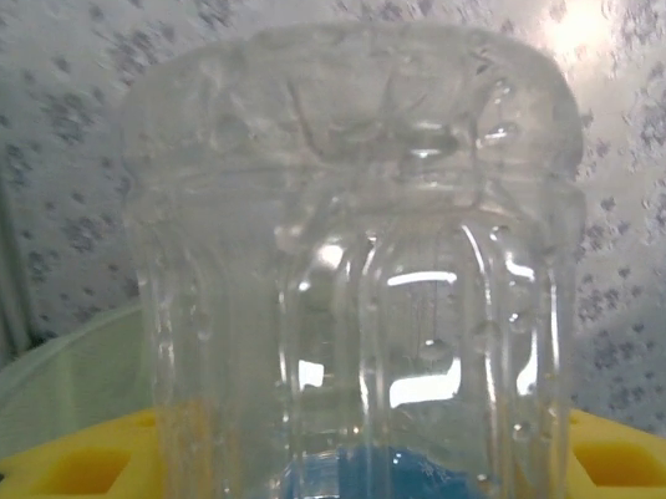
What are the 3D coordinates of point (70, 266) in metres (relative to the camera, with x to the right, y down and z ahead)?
(-0.278, 0.018, 0.521)

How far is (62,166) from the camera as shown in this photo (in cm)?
44.1

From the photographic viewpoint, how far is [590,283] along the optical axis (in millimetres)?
472

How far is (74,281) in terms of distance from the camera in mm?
536

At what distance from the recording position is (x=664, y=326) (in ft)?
1.64

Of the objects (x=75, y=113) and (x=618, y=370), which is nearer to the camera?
(x=75, y=113)

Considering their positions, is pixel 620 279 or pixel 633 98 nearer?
pixel 633 98

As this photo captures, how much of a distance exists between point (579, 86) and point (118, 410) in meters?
0.39

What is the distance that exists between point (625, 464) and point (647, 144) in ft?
1.27

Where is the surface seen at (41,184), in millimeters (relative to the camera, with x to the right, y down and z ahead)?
(-271, -60, 456)

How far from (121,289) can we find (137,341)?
258 millimetres

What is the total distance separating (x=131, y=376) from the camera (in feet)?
1.03

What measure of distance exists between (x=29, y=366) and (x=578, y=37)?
0.40m

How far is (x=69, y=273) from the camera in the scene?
52.8 cm

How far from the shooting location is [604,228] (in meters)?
0.43

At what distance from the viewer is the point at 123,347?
0.978 ft

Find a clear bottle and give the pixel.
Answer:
(350, 291)
